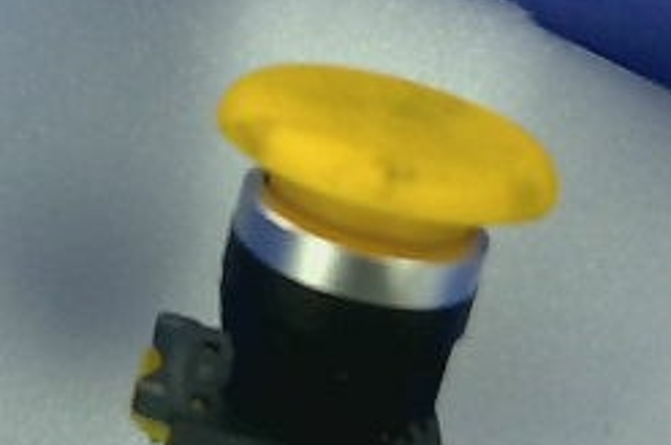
Question: The yellow-capped button at x=381, y=164 — real length? I need it in mm.
Answer: ~40 mm

Question: I'd like the distance from the camera to the yellow-capped button at x=381, y=164. I need it in mm.
Answer: ~143 mm

